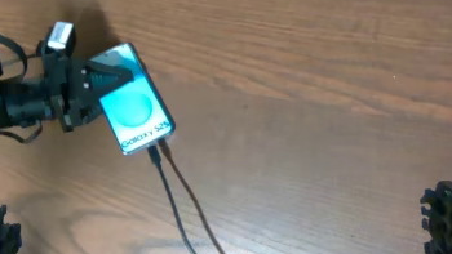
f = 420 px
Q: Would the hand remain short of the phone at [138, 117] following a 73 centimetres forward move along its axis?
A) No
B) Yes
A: A)
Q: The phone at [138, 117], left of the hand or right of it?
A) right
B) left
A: B)
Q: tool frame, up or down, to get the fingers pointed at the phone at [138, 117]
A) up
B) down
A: B)
